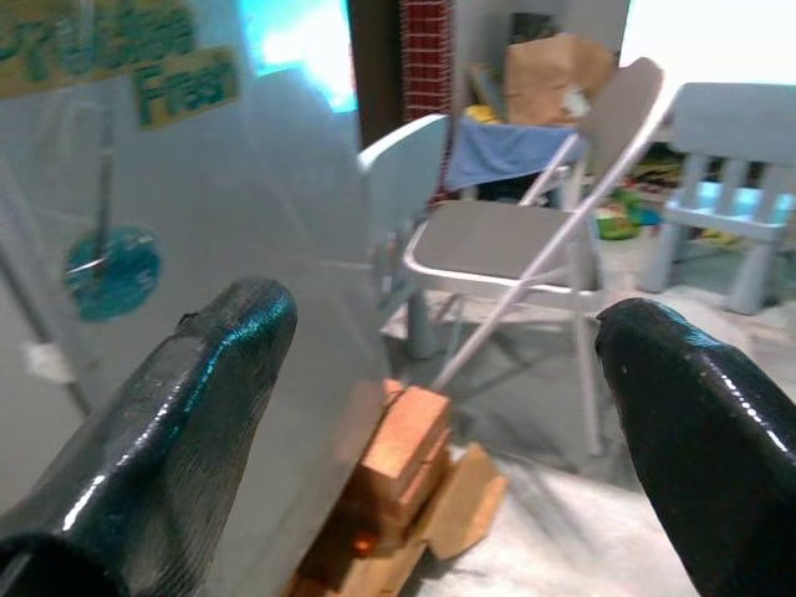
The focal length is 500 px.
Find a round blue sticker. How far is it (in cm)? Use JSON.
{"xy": [112, 273], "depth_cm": 35.5}
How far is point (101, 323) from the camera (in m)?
0.354
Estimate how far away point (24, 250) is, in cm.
30.4
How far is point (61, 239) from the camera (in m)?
0.320
